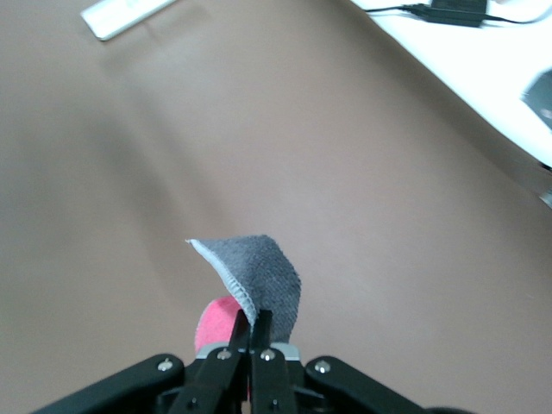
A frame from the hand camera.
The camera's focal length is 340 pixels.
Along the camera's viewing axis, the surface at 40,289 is 52.3 centimeters out.
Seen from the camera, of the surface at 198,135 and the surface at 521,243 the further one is the surface at 198,135.
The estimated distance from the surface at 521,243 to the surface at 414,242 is 15.0 centimeters.
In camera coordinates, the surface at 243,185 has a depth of 55.6 centimeters.
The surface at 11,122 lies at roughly 66.0 centimeters from the camera.
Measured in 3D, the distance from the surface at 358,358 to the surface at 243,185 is 31.0 centimeters.
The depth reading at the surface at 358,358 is 44.4 centimeters.
